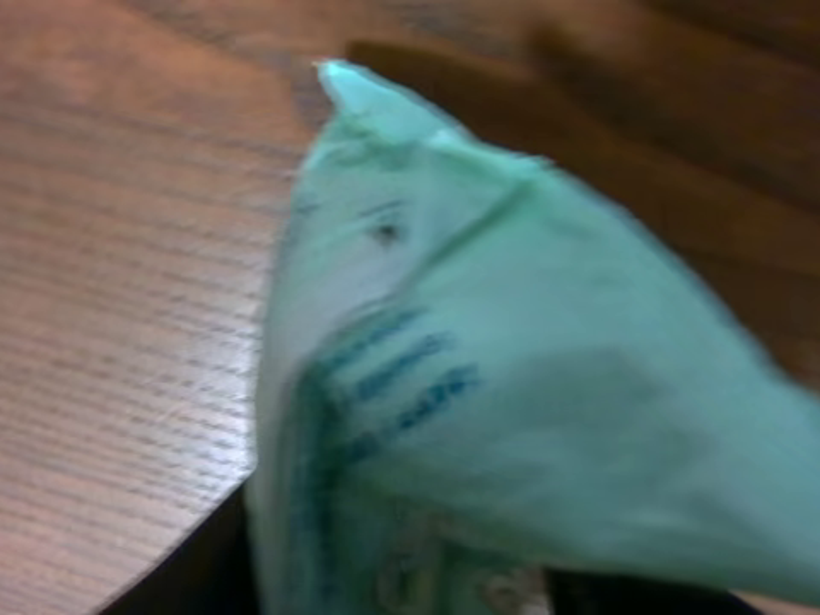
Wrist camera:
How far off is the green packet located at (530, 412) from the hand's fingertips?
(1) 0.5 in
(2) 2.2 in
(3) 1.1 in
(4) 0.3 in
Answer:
3
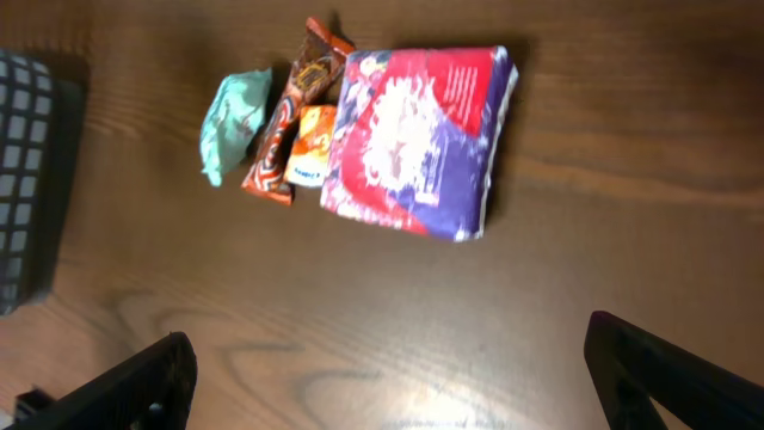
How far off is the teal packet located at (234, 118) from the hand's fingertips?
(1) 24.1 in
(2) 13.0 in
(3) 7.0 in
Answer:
2
